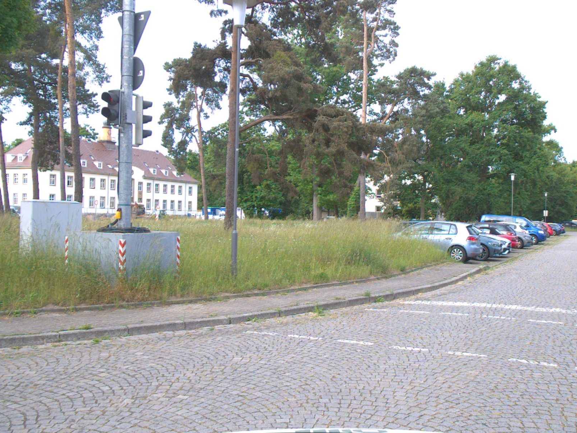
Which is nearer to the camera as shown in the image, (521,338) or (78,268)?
(521,338)

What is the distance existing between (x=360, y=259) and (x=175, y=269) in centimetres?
556

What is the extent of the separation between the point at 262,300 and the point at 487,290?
559 centimetres

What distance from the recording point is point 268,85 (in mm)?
22626

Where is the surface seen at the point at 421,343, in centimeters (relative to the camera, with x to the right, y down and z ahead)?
(169, 153, 732)

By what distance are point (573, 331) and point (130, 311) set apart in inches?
261

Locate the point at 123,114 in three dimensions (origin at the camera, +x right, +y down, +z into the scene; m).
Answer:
(-2.96, -1.74, 10.55)

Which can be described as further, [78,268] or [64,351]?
[78,268]

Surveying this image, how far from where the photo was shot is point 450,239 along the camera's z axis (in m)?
21.1

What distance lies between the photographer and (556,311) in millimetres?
9916

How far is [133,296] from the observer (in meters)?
9.57

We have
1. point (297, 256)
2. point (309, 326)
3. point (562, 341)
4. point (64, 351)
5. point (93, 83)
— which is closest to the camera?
point (64, 351)

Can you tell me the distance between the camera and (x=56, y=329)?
310 inches

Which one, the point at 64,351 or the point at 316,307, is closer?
the point at 64,351

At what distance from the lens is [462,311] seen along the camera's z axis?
392 inches

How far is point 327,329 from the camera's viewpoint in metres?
8.24

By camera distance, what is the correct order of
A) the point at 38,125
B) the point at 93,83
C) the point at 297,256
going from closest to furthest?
1. the point at 297,256
2. the point at 93,83
3. the point at 38,125

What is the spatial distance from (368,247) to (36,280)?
26.5 feet

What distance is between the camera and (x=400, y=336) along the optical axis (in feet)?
25.6

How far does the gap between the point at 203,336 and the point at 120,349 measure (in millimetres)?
1211

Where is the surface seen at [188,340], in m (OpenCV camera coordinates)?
(-1.29, 1.53, 7.59)

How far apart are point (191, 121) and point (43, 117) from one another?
2370 cm

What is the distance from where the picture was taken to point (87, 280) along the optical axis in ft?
30.9
